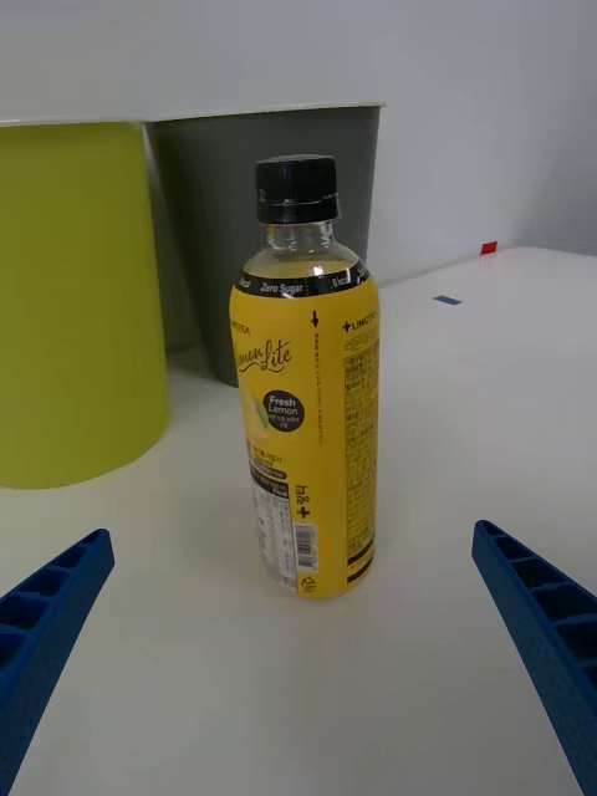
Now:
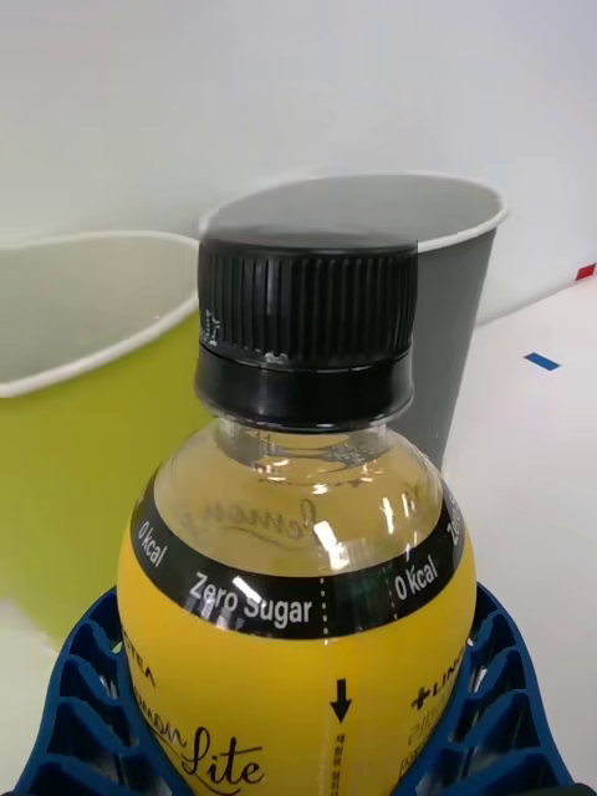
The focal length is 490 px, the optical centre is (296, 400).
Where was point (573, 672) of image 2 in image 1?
[457, 462]
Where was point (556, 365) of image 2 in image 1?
[458, 301]
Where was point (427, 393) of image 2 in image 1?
hidden
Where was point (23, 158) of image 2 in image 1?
out of view
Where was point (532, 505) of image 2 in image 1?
[432, 378]
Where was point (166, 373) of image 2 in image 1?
[106, 161]
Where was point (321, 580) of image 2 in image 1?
moved
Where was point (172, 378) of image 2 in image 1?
[111, 169]
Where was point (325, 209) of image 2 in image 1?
hidden
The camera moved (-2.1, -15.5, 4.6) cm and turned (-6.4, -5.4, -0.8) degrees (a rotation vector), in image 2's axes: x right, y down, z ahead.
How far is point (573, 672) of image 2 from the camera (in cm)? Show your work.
Match in image 1: (457, 462)
Lens distortion: small
With the camera's turn undone = (457, 462) rotated by (6.4, 5.4, 0.8) degrees = (508, 411)
Disparity in y = 411 - 672 = -261 px
Pixels from centre = 411 - 400 = 11 px
Depth = (focal length * move down - pixels from centre * move ahead) / disparity = (490 * (-15.5) - 11 * 4.6) / (-261) = (-7595 - 50.6) / (-261) = -7645.6 / (-261) = 29.3 cm
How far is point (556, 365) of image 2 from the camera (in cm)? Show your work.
Match in image 1: (458, 301)
Lens distortion: small
With the camera's turn undone = (458, 301) rotated by (6.4, 5.4, 0.8) degrees = (519, 240)
Disparity in y = 240 - 365 = -125 px
Pixels from centre = 240 - 400 = -160 px
Depth = (focal length * move down - pixels from centre * move ahead) / disparity = (490 * (-15.5) - (-160) * 4.6) / (-125) = (-7595 - (-736)) / (-125) = -6859 / (-125) = 54.9 cm
